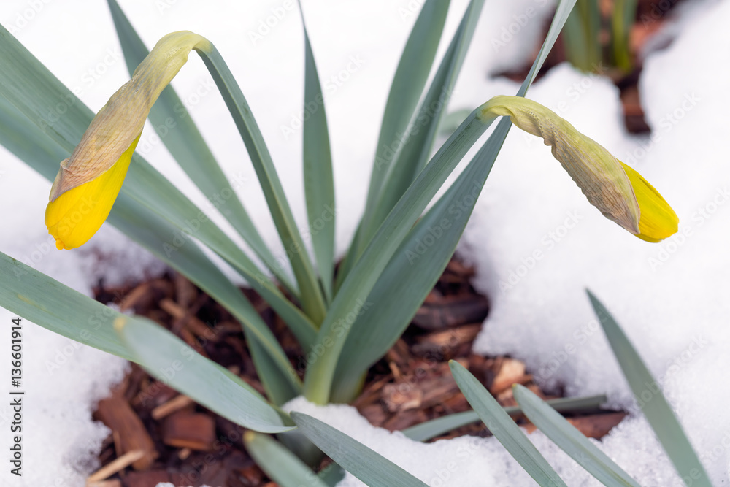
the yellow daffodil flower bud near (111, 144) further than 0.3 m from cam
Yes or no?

No

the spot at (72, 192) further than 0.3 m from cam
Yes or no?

No

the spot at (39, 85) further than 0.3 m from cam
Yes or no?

No

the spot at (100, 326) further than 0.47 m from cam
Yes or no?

No

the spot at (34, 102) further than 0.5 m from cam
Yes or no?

No

